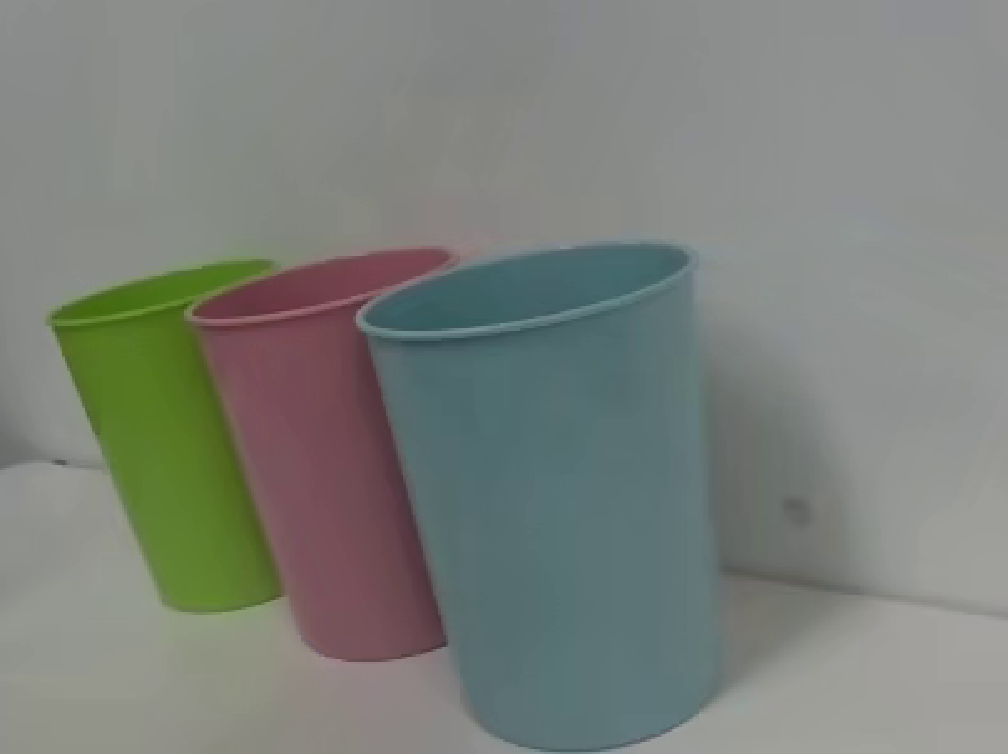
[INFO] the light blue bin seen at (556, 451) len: 27 cm
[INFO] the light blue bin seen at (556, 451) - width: 14 cm
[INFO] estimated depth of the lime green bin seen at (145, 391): 65 cm
